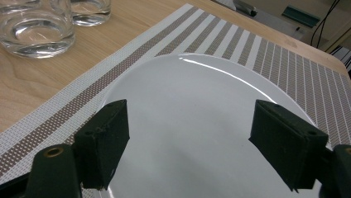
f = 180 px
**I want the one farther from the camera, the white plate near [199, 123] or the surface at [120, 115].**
white plate near [199, 123]

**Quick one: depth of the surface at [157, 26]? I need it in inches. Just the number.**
10.1

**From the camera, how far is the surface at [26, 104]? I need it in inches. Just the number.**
5.5

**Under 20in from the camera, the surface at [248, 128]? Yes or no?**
yes

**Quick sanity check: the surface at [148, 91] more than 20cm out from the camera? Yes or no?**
no

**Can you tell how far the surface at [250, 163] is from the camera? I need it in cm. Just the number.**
14.9

